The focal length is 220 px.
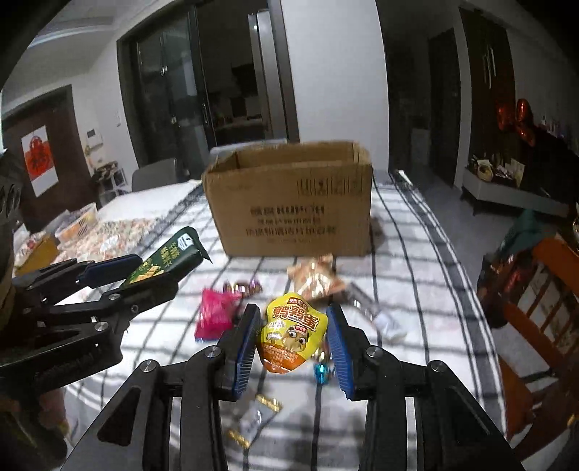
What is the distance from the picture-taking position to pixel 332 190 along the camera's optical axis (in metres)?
0.271

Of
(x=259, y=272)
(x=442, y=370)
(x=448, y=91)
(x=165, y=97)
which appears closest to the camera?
(x=442, y=370)

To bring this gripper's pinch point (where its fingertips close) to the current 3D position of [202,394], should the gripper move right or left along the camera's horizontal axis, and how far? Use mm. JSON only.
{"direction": "left", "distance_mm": 29}

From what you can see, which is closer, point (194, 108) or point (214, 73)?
point (194, 108)

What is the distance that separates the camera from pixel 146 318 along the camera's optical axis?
11.00 inches

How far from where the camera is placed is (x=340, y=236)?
0.315 metres

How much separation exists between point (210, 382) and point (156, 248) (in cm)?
47.1

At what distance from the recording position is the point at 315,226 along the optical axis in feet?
1.017

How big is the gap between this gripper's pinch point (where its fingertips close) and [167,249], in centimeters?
10.0

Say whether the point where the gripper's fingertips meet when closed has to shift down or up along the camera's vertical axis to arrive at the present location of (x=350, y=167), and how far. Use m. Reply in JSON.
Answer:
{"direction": "up", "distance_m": 0.134}

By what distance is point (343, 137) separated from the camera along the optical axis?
1282 mm

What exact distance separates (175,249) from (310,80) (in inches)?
55.62

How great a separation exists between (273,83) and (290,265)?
1.490 meters

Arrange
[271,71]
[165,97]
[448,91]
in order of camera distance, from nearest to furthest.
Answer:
[271,71] < [165,97] < [448,91]

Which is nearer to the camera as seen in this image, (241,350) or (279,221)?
(241,350)

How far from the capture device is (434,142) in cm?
254.5

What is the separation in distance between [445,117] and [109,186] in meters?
3.997

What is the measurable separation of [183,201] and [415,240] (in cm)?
65.0

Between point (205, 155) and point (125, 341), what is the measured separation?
1.754 metres

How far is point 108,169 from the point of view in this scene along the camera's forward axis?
1552mm

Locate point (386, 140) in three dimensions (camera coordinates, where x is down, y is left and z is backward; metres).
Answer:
(-0.701, -0.602, -1.228)

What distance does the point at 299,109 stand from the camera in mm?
1221

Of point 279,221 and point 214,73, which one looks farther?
point 214,73

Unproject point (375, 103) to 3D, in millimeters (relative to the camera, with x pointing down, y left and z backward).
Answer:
(-901, -508, -1090)

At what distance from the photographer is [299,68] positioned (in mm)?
1042

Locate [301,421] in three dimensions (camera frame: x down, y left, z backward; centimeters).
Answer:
(15.9, -0.8, -16.2)

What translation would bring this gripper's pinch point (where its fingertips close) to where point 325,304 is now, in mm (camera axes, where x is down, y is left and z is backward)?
(33, -40, -146)
